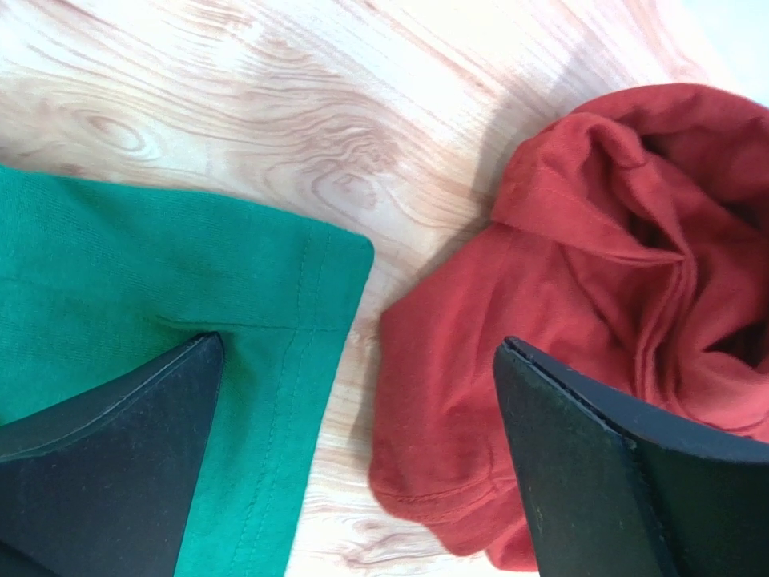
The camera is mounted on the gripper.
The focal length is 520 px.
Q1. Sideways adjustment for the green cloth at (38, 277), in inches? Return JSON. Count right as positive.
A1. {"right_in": -3.0}

